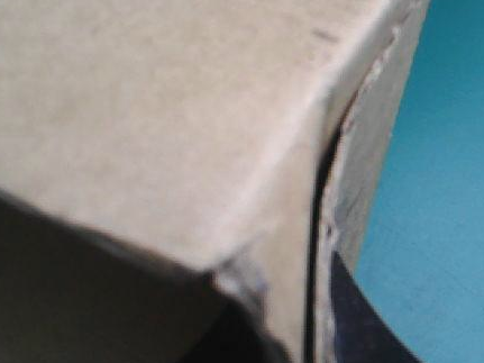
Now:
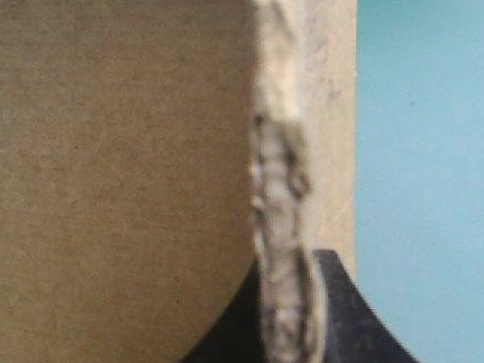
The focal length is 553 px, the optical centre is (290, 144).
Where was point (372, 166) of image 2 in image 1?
out of view
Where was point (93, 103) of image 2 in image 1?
out of view
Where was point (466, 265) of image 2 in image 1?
out of view
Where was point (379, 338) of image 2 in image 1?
on the gripper
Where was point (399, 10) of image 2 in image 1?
out of view
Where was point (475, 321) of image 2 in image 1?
out of view
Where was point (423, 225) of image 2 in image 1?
out of view
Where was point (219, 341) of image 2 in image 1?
on the gripper
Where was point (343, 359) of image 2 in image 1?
on the gripper
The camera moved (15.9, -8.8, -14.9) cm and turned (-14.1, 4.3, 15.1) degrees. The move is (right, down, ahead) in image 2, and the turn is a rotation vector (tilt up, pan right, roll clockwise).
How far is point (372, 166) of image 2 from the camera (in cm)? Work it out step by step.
Match in image 1: out of view, so can't triangulate
Depth ≈ 46.4 cm
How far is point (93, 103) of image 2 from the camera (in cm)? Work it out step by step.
Match in image 1: out of view, so can't triangulate
Depth ≈ 18.5 cm
